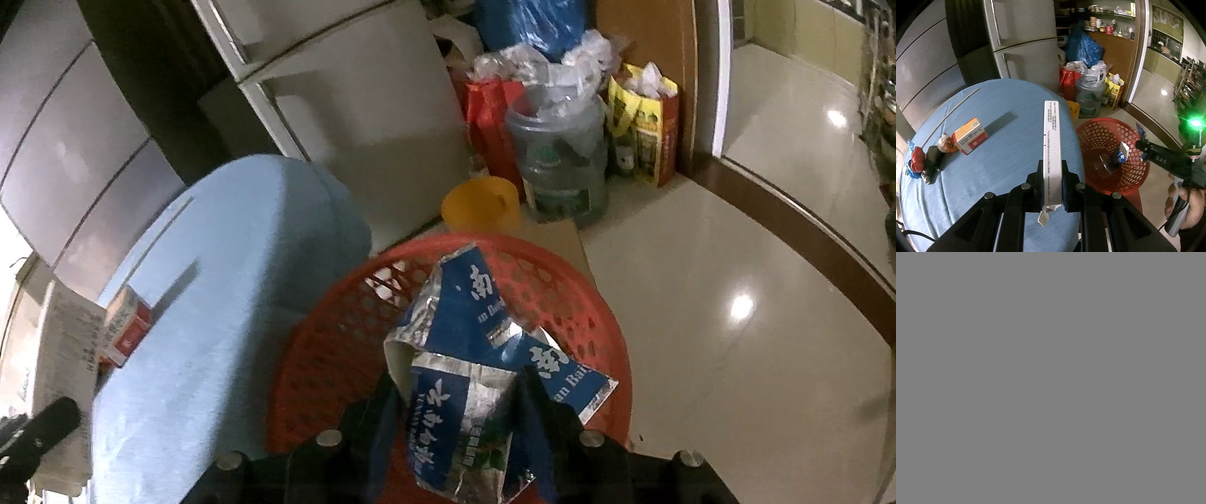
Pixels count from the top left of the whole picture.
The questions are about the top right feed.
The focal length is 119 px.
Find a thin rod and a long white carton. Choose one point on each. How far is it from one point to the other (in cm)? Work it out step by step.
Thin rod: at (954, 109), depth: about 39.3 cm
Long white carton: at (1052, 143), depth: about 10.2 cm
Gap across the image: about 44.5 cm
Depth gap = 39.3 - 10.2 = 29.1 cm
Total distance = sqrt(gap across the image^2 + depth gap^2) = sqrt(44.5^2 + 29.1^2) = 53.2 cm
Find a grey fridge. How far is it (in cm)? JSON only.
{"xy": [1022, 39], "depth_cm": 60.7}
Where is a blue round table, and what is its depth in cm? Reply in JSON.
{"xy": [996, 155], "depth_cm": 23.9}
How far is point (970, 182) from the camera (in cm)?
19.7
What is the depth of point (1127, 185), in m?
0.26
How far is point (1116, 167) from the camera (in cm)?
34.2
